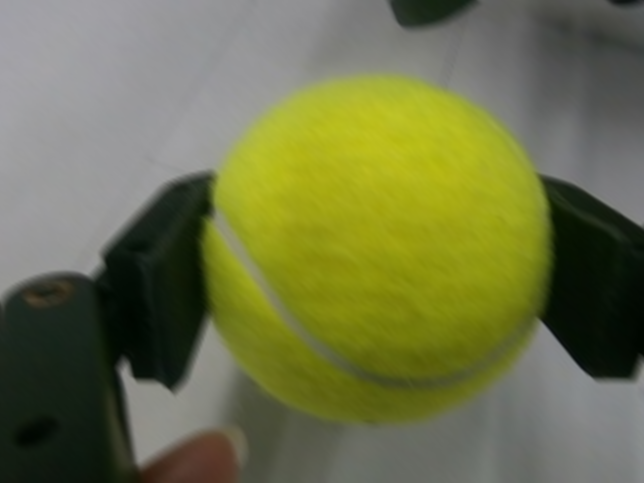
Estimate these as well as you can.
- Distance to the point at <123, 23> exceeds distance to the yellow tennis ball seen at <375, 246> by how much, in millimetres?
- ~112 millimetres
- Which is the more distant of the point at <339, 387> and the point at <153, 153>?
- The point at <153, 153>
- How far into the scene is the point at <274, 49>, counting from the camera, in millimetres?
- ~188 millimetres
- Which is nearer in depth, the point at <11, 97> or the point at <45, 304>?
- The point at <45, 304>
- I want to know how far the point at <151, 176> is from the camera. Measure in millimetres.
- ~155 millimetres
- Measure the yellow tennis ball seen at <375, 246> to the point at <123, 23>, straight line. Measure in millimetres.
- ~172 millimetres
